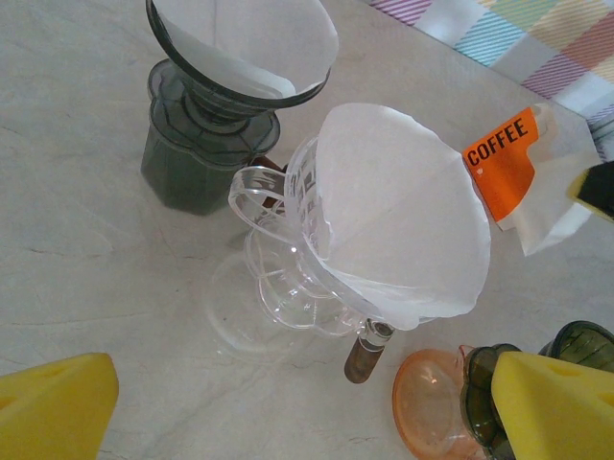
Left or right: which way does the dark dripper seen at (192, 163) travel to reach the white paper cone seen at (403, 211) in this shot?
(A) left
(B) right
B
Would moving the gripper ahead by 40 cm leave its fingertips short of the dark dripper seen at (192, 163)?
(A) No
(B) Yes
A
